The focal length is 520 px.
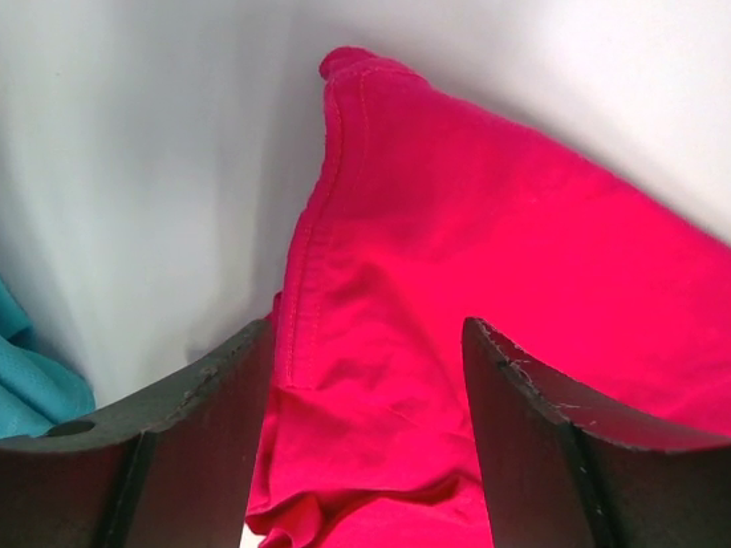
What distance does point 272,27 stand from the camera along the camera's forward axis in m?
0.16

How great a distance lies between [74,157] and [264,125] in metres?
0.07

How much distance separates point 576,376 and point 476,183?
10.3 cm

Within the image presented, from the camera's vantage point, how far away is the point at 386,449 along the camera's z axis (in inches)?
8.17

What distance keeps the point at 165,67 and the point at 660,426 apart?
16.3 cm

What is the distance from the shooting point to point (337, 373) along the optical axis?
7.49 inches

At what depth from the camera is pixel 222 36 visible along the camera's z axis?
159 mm

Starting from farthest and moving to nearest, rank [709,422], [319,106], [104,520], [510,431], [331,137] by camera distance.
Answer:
[709,422] > [319,106] > [331,137] > [510,431] > [104,520]

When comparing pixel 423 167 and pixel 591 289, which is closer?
pixel 423 167

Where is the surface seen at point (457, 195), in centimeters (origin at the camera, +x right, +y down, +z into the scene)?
(3.0, -2.6, 17.0)

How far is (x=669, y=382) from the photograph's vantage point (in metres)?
0.23

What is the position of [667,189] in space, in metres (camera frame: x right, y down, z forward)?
(0.117, -0.033, 0.196)

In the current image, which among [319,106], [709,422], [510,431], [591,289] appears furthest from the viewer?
[709,422]

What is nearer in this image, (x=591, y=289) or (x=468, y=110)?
(x=468, y=110)

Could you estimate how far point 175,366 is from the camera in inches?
8.58

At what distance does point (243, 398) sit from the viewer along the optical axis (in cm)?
11.6

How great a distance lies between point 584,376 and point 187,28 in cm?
19.9

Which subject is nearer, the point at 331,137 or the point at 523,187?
the point at 331,137

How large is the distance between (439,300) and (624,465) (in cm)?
13.3

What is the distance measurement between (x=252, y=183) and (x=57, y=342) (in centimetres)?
10.6

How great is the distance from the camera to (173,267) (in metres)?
0.20

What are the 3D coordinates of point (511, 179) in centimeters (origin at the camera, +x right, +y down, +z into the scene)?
(4.8, -3.1, 17.0)

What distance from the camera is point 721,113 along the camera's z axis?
18.4 cm
